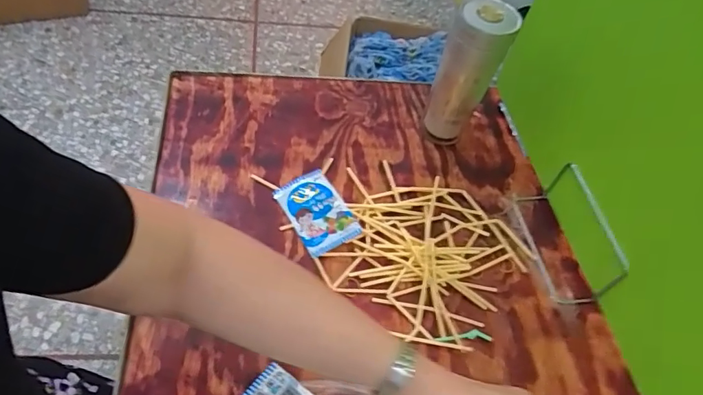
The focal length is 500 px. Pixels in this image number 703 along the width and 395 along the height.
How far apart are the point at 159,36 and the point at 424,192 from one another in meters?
1.42

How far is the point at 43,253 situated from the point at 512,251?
50.1 centimetres

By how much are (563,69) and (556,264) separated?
257 millimetres

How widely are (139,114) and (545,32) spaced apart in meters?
1.21

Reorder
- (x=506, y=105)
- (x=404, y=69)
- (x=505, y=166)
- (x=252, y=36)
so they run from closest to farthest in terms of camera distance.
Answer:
(x=505, y=166), (x=506, y=105), (x=404, y=69), (x=252, y=36)

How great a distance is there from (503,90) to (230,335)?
568 millimetres

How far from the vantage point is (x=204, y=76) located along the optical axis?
28.40 inches

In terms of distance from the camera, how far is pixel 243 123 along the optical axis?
67.9cm

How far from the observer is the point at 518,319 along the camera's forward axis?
1.888 ft

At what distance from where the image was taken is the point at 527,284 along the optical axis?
0.60 metres

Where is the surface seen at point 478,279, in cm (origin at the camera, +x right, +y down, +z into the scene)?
(14.5, 9.5, 58.4)

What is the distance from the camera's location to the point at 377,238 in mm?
583

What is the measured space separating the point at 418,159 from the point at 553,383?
0.31m

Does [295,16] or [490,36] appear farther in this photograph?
[295,16]

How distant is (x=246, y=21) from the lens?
1.79 m

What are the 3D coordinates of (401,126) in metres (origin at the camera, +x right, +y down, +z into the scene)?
(0.069, -0.099, 0.711)

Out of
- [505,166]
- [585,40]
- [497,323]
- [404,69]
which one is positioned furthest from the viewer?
[404,69]

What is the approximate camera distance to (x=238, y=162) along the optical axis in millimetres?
637

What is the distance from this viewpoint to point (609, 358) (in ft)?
1.83

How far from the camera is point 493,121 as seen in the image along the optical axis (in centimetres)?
73.7

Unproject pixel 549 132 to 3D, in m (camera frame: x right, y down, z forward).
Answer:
(0.297, -0.096, 0.775)

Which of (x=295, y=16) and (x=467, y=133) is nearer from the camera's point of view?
(x=467, y=133)

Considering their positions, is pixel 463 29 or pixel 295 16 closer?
pixel 463 29
